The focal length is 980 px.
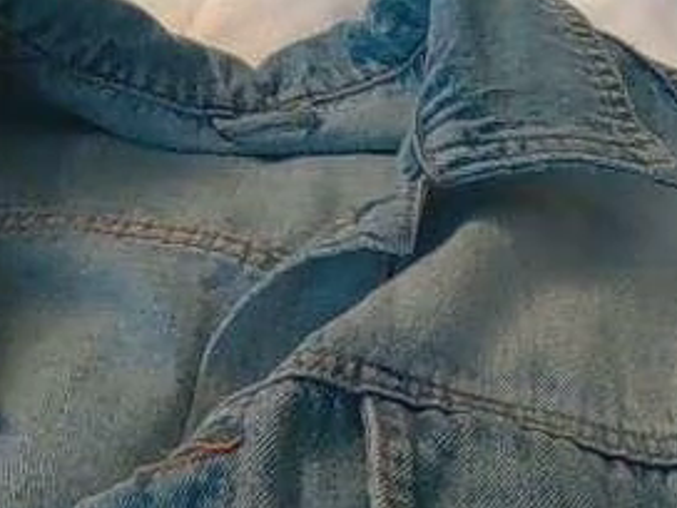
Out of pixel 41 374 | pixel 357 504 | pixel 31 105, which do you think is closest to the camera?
pixel 357 504

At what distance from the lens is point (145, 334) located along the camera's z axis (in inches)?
10.58

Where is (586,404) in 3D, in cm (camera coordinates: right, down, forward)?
(6.3, 3.8, 24.4)

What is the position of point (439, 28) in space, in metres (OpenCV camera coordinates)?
(0.033, -0.073, 0.327)

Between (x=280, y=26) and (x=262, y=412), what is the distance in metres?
0.316

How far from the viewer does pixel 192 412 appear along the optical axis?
251 mm

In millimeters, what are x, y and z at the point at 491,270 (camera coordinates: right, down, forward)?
(42, 5, 267)

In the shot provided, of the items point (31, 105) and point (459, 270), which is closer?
point (459, 270)

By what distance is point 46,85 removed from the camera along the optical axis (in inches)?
13.96

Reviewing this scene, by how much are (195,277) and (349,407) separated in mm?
80

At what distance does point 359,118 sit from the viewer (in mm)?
390

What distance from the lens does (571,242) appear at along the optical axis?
282mm

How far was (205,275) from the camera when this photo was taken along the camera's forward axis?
290mm

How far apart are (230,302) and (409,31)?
0.154m

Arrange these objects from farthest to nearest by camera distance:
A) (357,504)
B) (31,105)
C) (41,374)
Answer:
(31,105) > (41,374) > (357,504)

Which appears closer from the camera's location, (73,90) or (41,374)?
(41,374)

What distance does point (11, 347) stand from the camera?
269mm

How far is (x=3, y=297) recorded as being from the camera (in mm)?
283

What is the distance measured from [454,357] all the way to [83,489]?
9.6 cm

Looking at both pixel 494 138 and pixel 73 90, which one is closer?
pixel 494 138

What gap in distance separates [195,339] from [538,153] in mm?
114

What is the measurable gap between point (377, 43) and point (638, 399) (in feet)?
0.669

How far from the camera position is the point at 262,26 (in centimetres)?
50.4
